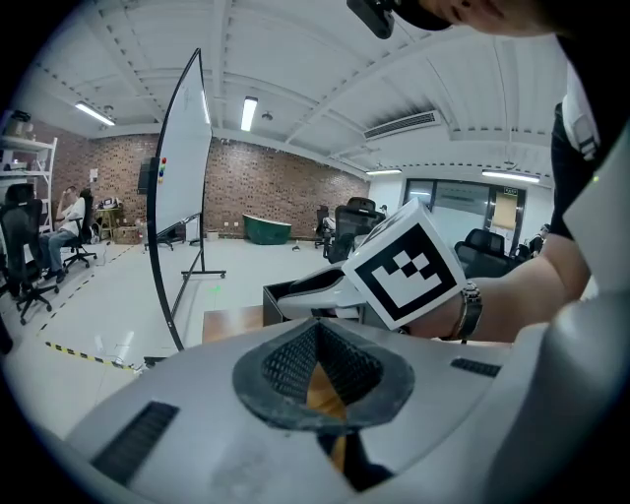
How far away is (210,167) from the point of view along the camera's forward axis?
2839mm

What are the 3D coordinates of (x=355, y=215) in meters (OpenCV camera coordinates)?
(0.388, -0.333, 1.416)

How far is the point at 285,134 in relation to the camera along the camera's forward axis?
3.343 meters

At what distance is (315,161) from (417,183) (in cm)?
348.9

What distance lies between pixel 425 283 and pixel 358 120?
352.8 centimetres

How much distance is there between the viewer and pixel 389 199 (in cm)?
487.8

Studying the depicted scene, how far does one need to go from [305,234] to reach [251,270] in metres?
2.727

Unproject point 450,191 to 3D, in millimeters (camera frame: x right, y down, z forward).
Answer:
(4002, -1719, 3390)

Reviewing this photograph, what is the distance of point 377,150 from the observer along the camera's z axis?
3.267 meters

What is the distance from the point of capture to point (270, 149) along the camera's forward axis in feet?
11.234

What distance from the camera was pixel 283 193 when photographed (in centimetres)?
396.2

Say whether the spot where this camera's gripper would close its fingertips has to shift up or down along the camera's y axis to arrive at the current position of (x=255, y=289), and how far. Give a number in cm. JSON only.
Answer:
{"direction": "down", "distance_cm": 44.8}

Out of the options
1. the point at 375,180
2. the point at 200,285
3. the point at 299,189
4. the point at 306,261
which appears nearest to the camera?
the point at 200,285

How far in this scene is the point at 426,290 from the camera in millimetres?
91

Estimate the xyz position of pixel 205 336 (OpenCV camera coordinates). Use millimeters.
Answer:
(-328, 259, 341)

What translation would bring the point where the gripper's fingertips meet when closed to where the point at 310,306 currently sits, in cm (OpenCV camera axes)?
(-1.4, 1.1, 4.8)

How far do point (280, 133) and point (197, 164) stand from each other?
331.9 centimetres

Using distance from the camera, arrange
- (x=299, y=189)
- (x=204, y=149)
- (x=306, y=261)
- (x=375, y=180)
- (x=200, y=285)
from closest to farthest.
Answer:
(x=204, y=149) < (x=200, y=285) < (x=306, y=261) < (x=299, y=189) < (x=375, y=180)

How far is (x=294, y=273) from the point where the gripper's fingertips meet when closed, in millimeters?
2289

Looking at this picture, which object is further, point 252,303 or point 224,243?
point 224,243

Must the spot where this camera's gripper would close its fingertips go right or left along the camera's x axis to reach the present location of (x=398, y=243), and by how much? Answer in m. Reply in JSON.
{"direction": "right", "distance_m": 0.047}

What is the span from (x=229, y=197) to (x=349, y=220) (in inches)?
129.32

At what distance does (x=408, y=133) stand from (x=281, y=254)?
10.929ft

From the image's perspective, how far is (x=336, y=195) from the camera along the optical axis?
486.6cm

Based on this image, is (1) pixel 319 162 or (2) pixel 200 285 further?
(1) pixel 319 162

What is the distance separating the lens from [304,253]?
3.454 m

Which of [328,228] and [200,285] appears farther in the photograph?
[328,228]
